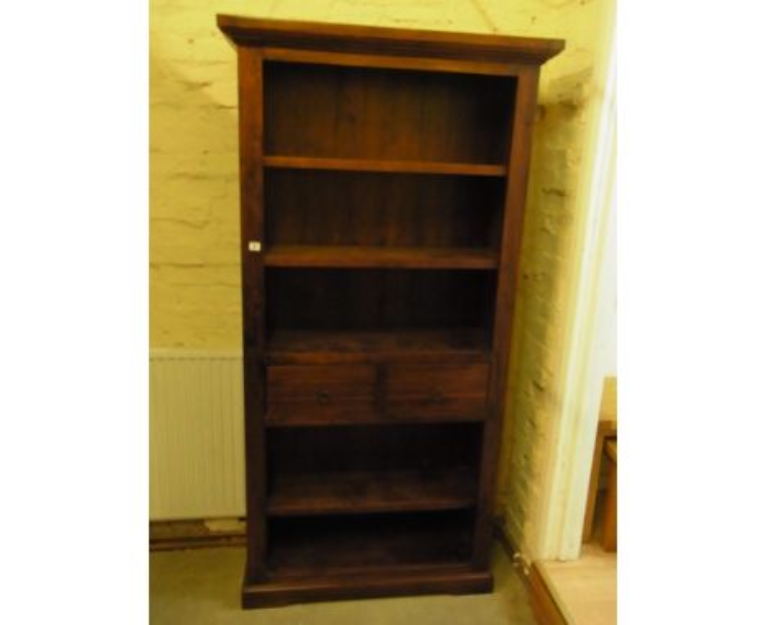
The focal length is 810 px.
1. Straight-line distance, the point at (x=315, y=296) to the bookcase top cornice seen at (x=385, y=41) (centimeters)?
95.7 cm
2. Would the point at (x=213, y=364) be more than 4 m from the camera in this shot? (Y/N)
N
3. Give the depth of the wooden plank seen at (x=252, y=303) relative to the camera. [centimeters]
266.2 cm
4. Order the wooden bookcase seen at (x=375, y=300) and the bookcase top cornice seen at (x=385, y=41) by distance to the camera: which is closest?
the bookcase top cornice
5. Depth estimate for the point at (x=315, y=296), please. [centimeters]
298.4 cm
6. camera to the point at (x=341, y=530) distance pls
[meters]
3.204 m
